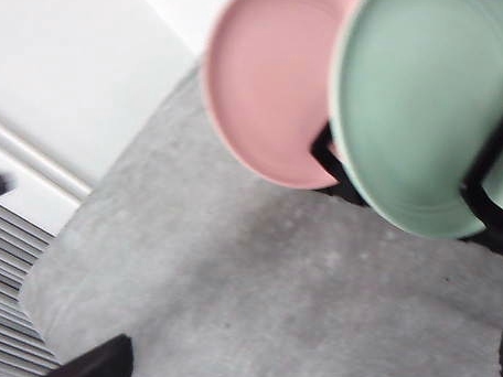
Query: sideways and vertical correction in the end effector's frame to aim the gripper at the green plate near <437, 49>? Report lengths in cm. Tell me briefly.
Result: Go 8.7 cm right and 6.4 cm up.
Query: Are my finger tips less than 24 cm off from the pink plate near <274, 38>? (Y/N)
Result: N.
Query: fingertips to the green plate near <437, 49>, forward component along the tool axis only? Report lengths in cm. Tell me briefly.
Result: It's 27.5 cm.
